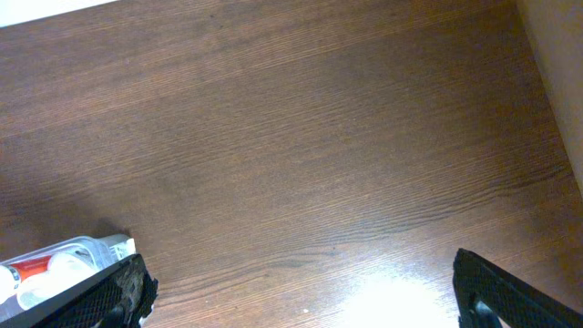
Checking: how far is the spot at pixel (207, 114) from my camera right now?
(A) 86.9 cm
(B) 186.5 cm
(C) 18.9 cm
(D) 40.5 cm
(D) 40.5 cm
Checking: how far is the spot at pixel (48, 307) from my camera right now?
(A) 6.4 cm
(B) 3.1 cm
(A) 6.4 cm
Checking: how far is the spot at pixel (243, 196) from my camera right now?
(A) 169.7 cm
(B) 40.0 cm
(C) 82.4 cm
(B) 40.0 cm
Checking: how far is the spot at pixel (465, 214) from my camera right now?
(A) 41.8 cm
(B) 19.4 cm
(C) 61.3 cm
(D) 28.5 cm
(A) 41.8 cm
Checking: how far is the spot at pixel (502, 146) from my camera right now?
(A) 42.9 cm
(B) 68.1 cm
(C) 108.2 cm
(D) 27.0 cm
(A) 42.9 cm
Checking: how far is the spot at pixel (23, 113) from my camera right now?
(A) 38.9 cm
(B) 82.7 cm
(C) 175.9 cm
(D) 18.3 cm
(A) 38.9 cm
